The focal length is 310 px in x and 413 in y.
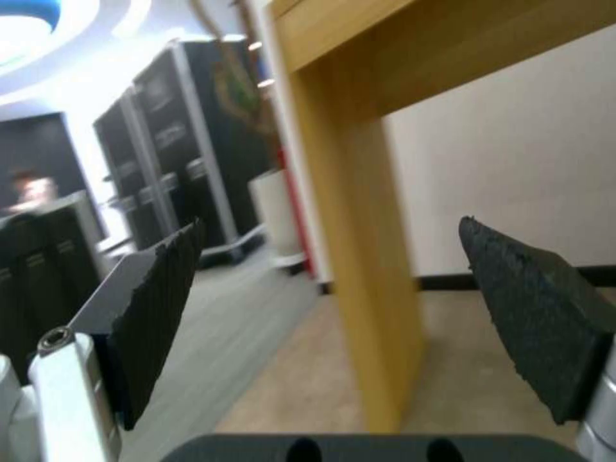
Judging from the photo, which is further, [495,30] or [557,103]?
[557,103]

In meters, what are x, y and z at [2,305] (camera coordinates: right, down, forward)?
(-1.126, 0.207, 1.133)

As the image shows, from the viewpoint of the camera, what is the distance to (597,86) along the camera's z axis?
737 mm

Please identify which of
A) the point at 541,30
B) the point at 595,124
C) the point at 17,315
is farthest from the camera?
the point at 17,315

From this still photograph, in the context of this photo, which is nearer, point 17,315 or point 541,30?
point 541,30

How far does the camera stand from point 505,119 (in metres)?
0.859

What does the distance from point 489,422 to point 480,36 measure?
1.972ft

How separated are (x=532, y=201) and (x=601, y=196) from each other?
0.141 meters

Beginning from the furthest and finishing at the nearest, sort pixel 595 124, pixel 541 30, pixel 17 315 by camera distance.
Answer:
pixel 17 315, pixel 595 124, pixel 541 30

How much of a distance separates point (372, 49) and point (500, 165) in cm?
45.5

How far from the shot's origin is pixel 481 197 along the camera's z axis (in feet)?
3.091

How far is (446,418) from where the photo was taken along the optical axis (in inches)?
27.33

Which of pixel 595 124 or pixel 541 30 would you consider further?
pixel 595 124

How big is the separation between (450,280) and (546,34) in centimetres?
63.2

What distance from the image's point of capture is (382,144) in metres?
0.827

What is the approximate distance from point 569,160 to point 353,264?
2.009ft

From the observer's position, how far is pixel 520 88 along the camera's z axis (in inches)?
32.41

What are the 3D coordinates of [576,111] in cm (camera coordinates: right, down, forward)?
(66.1, -22.2, 76.9)

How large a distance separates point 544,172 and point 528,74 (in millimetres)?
199

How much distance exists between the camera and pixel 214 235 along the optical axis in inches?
99.84

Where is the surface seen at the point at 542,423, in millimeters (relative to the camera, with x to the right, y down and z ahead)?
(462, 289, 616)

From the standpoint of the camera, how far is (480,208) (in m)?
0.951

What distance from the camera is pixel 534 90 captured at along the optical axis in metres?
0.808
